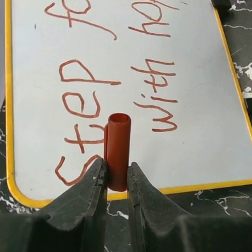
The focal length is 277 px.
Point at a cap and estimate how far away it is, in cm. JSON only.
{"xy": [117, 143], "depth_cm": 12.9}
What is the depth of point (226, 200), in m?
0.36
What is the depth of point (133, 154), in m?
0.26
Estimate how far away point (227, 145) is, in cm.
31.3
